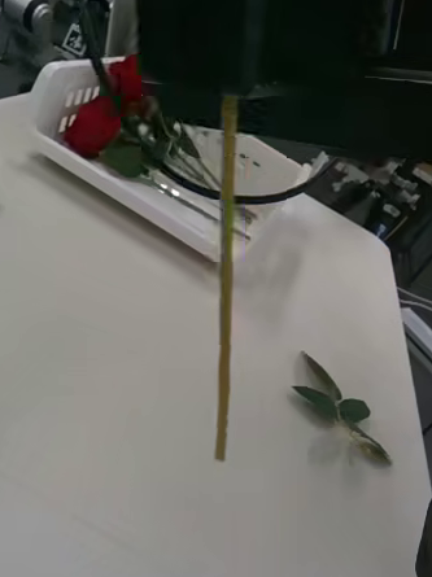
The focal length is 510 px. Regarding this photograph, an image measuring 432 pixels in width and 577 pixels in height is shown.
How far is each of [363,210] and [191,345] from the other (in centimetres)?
96.9

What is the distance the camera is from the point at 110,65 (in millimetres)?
728

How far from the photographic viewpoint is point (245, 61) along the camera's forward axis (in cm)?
7.8

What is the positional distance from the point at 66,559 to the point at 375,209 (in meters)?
1.179

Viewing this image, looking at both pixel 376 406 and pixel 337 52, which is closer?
pixel 337 52

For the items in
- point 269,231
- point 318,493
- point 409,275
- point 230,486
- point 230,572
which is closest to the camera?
point 230,572

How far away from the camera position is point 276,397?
53.2cm

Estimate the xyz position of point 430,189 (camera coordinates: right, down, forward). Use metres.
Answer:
(0.536, -0.248, 1.274)

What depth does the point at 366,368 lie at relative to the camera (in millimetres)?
660

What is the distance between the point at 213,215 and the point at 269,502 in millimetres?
443

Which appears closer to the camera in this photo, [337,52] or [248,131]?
[337,52]

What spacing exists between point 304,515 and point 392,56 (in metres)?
0.400

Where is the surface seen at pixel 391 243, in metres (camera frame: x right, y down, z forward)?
(0.444, -0.117, 1.299)

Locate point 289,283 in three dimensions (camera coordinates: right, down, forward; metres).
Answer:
(0.106, -0.008, 0.738)

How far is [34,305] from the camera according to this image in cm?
46.6

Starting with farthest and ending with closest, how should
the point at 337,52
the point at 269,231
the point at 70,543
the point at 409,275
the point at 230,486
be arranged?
the point at 409,275, the point at 269,231, the point at 230,486, the point at 70,543, the point at 337,52

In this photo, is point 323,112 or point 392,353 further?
point 392,353

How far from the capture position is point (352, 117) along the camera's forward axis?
0.126 m

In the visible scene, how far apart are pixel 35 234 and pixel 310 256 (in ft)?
1.537

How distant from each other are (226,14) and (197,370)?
44.9 centimetres

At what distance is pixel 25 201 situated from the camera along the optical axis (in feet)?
1.904

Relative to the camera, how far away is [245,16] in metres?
0.075

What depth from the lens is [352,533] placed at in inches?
17.49
